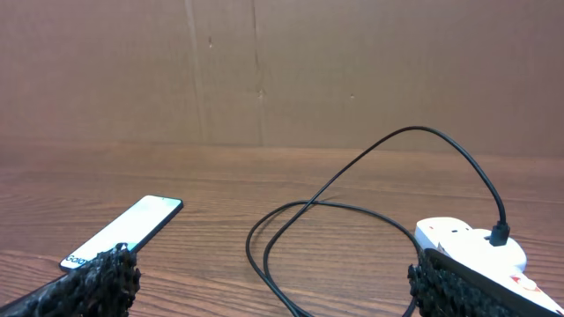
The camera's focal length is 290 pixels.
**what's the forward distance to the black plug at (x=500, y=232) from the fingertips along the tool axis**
The black plug at (x=500, y=232): 13.8 cm.

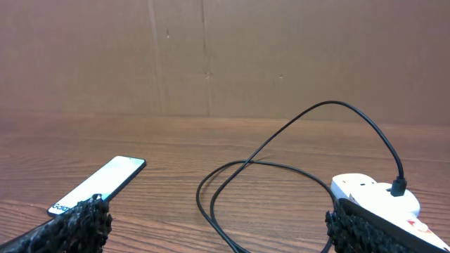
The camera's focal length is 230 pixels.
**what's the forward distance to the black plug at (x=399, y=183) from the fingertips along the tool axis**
The black plug at (x=399, y=183): 13.9 cm.

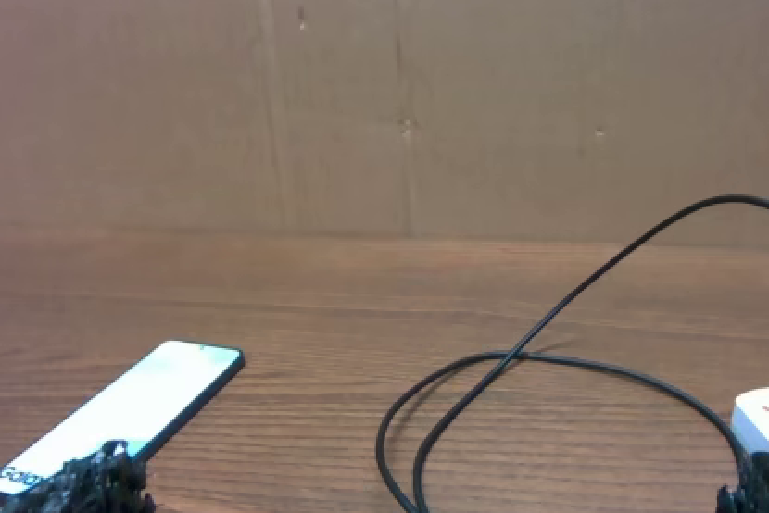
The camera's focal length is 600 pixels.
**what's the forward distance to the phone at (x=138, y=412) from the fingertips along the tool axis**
The phone at (x=138, y=412): 24.4 cm.

